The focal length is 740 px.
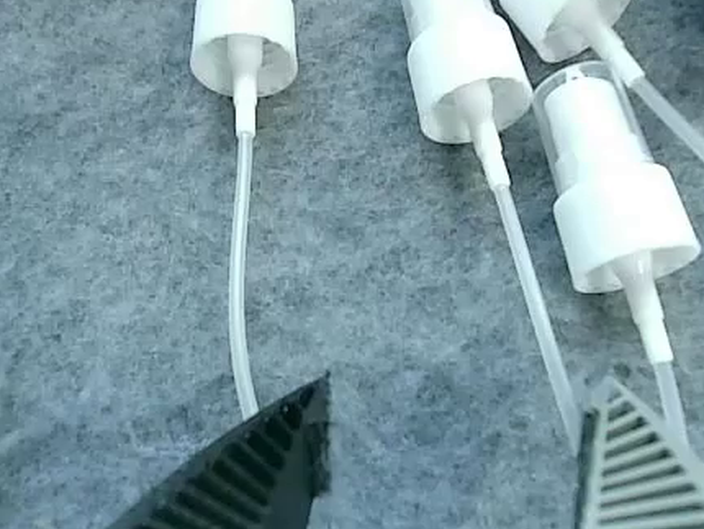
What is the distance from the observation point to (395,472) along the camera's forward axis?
14.4cm

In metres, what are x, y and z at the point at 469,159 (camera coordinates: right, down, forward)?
(0.026, -0.023, 0.165)

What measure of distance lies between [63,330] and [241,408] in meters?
0.045

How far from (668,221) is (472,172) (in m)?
0.044

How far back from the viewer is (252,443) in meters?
0.108

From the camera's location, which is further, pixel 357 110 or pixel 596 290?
pixel 357 110

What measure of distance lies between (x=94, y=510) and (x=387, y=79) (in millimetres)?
114

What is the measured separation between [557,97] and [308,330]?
70 mm

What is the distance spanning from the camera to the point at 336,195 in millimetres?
166

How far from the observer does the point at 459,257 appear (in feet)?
0.516

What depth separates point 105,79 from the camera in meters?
0.185

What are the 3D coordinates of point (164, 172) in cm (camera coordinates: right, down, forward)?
(-4.4, -2.1, 17.4)

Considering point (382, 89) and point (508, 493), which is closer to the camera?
point (508, 493)

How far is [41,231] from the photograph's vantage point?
0.172 meters

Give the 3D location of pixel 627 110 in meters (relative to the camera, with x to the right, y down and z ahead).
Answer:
(0.055, -0.031, 0.149)

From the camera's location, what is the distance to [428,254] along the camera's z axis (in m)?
0.158

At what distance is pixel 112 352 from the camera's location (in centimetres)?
16.0

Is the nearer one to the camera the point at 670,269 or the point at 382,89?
the point at 670,269

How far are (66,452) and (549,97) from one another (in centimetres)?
12.4

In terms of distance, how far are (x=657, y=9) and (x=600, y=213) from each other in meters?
0.062

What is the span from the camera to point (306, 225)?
0.164 meters
